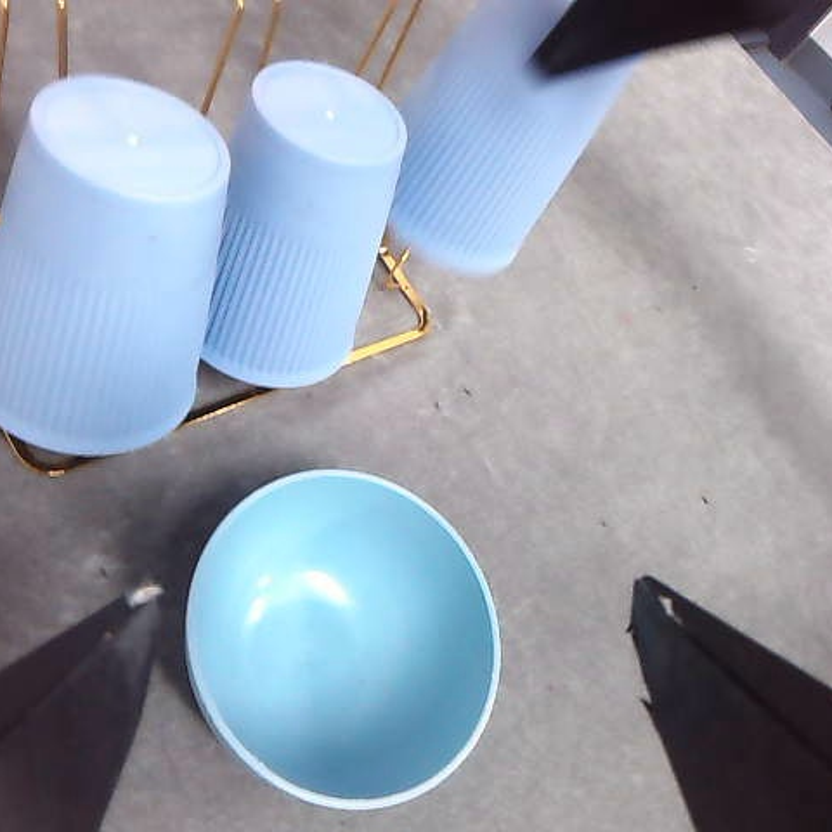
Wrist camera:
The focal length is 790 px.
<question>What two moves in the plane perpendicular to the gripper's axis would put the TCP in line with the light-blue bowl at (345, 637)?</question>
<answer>Left by 2.2 cm, down by 13.0 cm</answer>
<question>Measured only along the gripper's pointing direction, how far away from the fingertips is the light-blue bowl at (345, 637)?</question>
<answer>17.1 cm</answer>
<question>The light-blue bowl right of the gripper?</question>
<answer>No</answer>
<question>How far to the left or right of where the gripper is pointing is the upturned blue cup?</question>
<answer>Right by 3.3 cm</answer>
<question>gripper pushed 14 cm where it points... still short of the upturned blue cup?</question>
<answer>Yes</answer>
